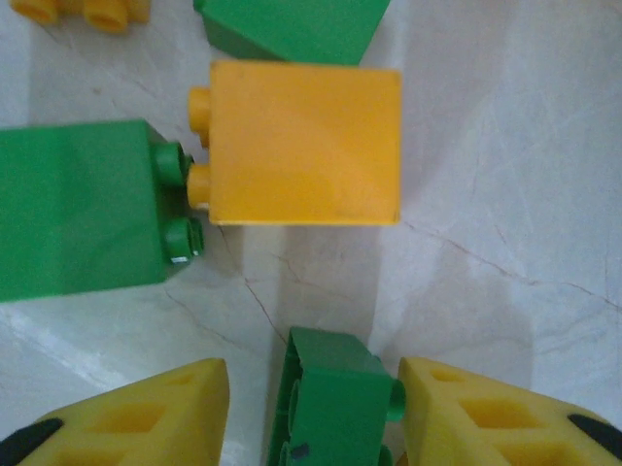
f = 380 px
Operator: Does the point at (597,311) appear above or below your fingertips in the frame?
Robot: above
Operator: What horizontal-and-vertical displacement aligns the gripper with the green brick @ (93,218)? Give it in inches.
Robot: left by 1.6 in, up by 1.7 in
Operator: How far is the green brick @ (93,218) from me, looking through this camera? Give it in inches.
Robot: 2.8 in
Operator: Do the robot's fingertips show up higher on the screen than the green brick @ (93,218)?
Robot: no
